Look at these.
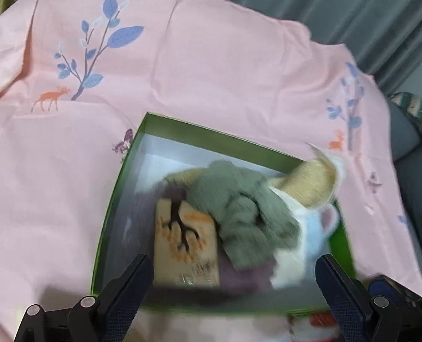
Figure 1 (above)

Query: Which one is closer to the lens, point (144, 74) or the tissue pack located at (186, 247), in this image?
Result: When point (144, 74) and the tissue pack located at (186, 247) are compared by distance to the camera, the closer is the tissue pack located at (186, 247).
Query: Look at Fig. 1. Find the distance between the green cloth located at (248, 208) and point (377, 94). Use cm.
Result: Taking depth into account, the green cloth located at (248, 208) and point (377, 94) are 65.7cm apart.
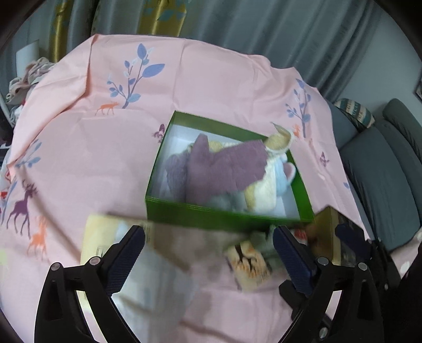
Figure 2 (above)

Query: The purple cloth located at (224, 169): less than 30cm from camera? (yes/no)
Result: Yes.
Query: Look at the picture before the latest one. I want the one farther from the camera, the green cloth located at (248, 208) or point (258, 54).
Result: Of the green cloth located at (248, 208) and point (258, 54), the one farther from the camera is point (258, 54).
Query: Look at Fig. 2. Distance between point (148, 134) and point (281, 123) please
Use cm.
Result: As the crow flies, point (148, 134) to point (281, 123) is 44.0cm.
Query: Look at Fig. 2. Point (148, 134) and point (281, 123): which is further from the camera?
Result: Between point (148, 134) and point (281, 123), the more distant from the lens is point (281, 123).
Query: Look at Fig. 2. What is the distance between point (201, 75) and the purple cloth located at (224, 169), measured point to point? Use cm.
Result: The estimated distance from the purple cloth located at (224, 169) to point (201, 75) is 34.4cm.
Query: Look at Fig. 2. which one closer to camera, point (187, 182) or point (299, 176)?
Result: The nearer to the camera, of point (187, 182) and point (299, 176), is point (187, 182).
